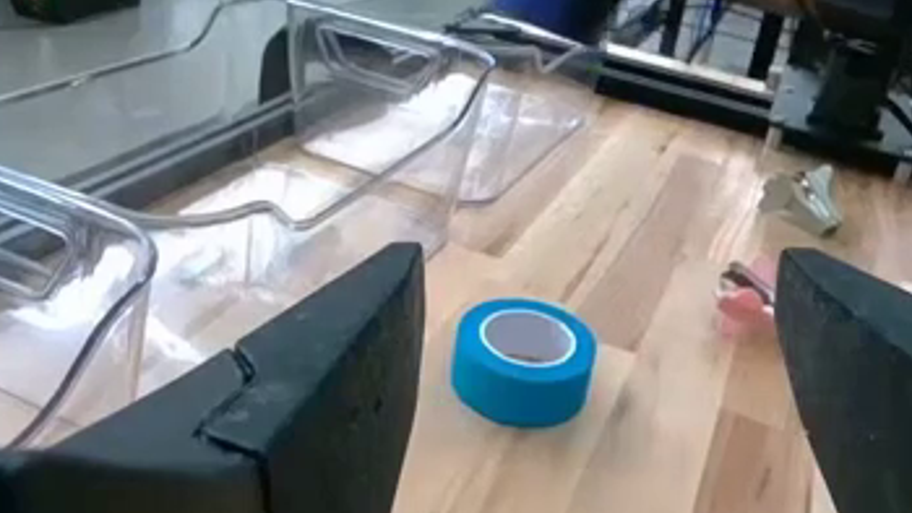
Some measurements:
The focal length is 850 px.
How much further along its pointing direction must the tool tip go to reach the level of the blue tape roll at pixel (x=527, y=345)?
0.224 m

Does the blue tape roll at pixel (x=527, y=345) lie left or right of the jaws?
left

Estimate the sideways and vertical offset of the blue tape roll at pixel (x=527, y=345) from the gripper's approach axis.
0.012 m to the left, 0.151 m down

